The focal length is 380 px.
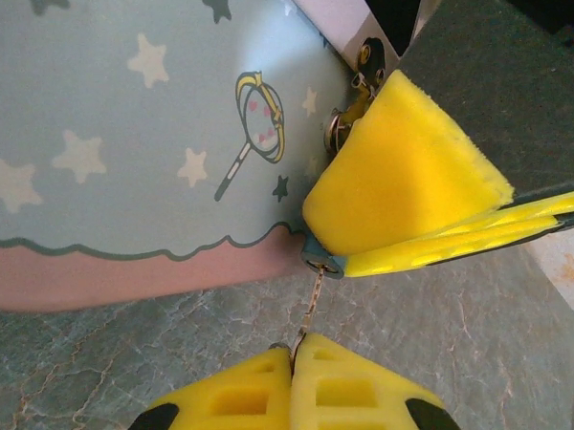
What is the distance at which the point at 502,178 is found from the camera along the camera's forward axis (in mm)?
69

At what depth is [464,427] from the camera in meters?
0.274

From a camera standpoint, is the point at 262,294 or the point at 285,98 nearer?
the point at 285,98

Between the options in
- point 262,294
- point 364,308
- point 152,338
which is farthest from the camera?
point 364,308

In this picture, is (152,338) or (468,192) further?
(152,338)

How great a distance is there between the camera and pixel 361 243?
0.256 ft

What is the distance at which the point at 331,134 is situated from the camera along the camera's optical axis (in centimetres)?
9.3

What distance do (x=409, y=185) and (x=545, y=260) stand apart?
687 millimetres

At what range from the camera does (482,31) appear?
7.5 cm

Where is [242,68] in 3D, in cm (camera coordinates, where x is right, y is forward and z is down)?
(-0.8, 6.5, -2.5)

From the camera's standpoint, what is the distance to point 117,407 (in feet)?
0.500

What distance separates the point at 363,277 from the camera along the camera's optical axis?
299 millimetres

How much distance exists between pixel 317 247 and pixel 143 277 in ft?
0.132

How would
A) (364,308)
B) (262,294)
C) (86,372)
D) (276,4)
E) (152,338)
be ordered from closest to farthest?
(276,4) < (86,372) < (152,338) < (262,294) < (364,308)

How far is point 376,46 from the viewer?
0.314 ft

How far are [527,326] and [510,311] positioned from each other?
1.20 inches

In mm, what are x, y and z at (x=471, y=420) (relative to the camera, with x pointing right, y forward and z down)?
(141, 283, 158)

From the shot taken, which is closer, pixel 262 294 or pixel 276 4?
pixel 276 4

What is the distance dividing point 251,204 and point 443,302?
329 millimetres

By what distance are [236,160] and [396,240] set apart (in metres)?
0.036

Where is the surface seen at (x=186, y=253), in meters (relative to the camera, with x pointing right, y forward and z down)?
(-0.017, 0.065, 0.007)

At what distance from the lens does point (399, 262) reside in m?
0.098
